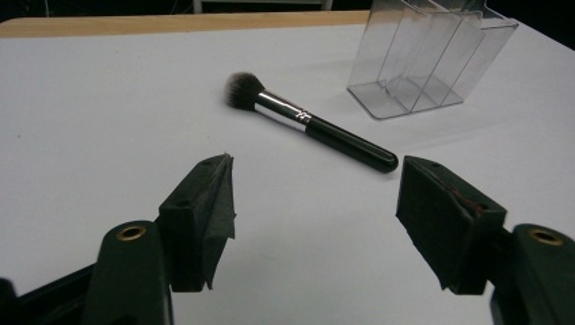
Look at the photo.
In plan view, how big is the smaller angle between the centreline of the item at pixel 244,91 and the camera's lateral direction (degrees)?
26 deg.

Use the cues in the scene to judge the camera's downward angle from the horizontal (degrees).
47 deg.

